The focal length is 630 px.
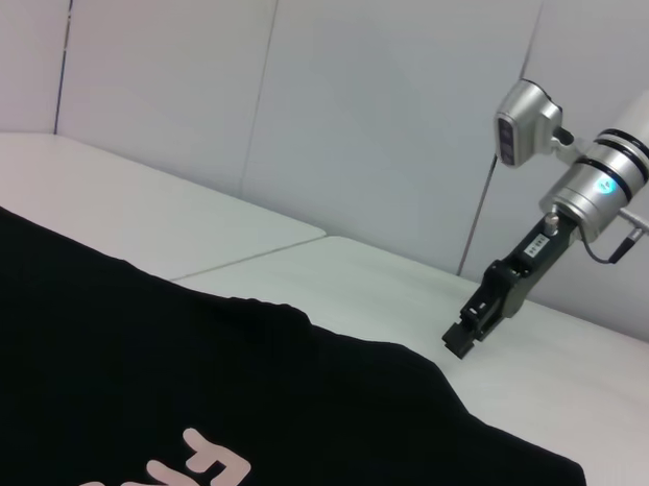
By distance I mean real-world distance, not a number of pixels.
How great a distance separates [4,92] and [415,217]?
2.234 feet

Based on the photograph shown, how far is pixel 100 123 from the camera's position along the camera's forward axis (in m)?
1.09

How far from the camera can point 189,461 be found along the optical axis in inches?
14.04

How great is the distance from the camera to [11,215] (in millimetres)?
671

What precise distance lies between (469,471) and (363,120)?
23.66 inches

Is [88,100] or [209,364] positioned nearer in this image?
[209,364]

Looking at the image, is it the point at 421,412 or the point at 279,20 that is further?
the point at 279,20

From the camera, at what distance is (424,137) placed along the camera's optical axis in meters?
0.89

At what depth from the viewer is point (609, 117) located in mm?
797

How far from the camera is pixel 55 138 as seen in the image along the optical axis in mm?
1090

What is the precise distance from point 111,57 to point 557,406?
873 mm

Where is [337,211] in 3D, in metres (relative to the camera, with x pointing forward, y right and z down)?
(0.951, 0.020, -0.048)

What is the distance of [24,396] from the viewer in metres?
0.38

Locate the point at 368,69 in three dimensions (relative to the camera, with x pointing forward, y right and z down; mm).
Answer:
(902, 62, -245)

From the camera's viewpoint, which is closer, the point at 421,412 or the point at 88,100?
the point at 421,412

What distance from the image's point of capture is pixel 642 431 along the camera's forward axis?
546 mm

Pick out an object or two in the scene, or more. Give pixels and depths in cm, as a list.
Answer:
- shirt (197, 390): 42.8 cm
- pale wall (304, 99): 94.5 cm
- white table (334, 276): 75.3 cm

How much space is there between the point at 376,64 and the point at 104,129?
0.49 meters
